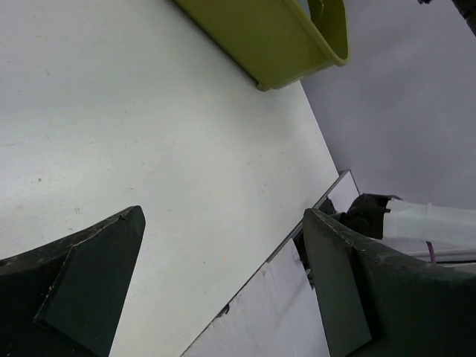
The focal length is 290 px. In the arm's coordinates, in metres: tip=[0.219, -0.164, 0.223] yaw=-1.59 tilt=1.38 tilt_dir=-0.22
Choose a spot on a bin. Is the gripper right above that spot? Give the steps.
Bin: pixel (280, 44)
Where the gripper would land: (74, 257)
Offset right in the image ≈ 0.206 m
Offset up in the image ≈ 0.358 m
Image right, in the arm's axes = (cos(yaw), sin(yaw)) = (cos(-1.59), sin(-1.59)) = (-0.019, -1.000)
Image up, in the arm's axes = (-sin(yaw), cos(yaw)) = (1.000, -0.019)
Move = offset right × image right + offset up × image up = 0.206 × (-0.019, -1.000) + 0.358 × (1.000, -0.019) = (0.354, -0.213) m
Target = tip + move = (0.219, -0.164) + (0.354, -0.213) = (0.573, -0.377) m
Length of the move = √(0.354² + (-0.213)²) = 0.413 m
Lined up (within 0.02 m)? 0.413 ≥ 0.02, so no
